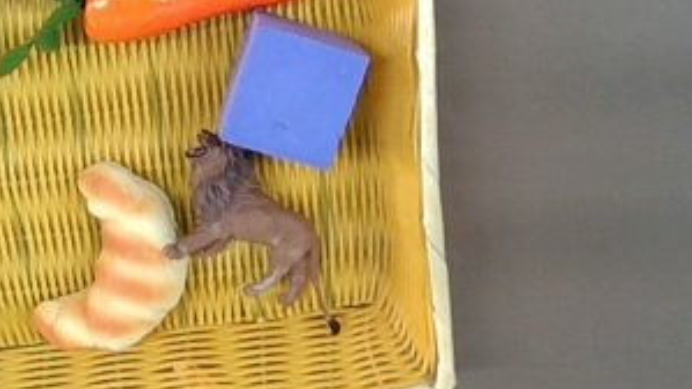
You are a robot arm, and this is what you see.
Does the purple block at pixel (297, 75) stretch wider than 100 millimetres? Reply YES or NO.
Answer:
NO.
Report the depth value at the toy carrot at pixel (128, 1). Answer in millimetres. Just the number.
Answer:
455
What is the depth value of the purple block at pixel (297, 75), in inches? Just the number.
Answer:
17.5
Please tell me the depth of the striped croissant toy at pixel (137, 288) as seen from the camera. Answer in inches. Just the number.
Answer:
19.9
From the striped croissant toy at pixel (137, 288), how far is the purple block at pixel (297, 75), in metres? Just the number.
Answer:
0.156
